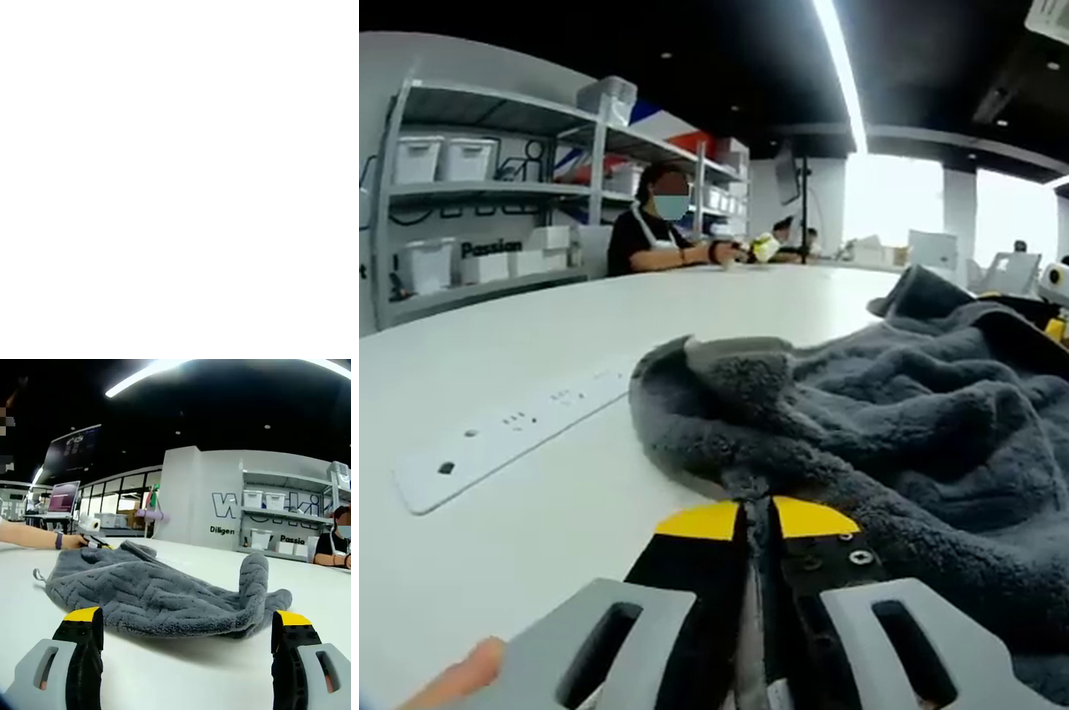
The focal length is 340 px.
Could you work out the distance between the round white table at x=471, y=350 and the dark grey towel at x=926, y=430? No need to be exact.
43 cm.
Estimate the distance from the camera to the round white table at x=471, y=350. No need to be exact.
33 cm.
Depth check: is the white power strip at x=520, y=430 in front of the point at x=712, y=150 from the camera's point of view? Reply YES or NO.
YES.
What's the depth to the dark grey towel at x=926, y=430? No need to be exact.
11 cm.
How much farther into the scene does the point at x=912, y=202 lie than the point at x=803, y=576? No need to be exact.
467 cm.
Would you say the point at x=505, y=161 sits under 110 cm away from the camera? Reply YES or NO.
NO.
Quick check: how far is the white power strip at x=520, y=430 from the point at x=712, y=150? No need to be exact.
542 cm.
